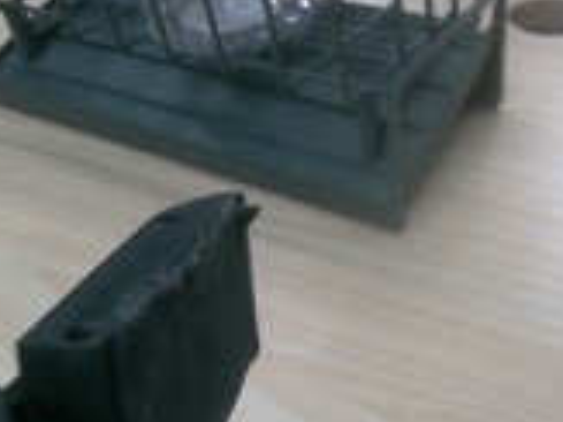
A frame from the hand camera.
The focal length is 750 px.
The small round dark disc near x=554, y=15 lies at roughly 0.397 m from the camera.
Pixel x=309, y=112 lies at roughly 0.302 m from the camera.
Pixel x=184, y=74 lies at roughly 0.341 m from the camera.
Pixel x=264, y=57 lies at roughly 0.326 m from the camera.
